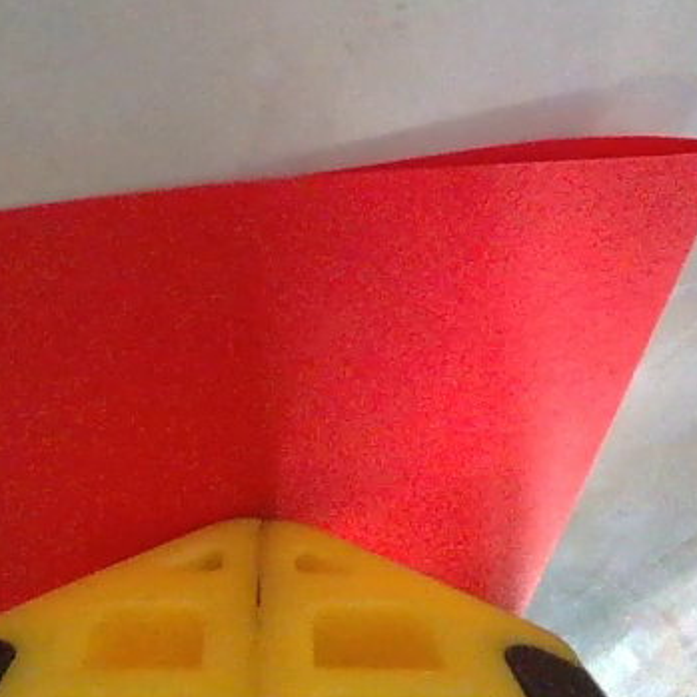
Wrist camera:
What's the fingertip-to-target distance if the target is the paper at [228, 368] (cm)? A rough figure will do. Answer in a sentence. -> It's 3 cm.
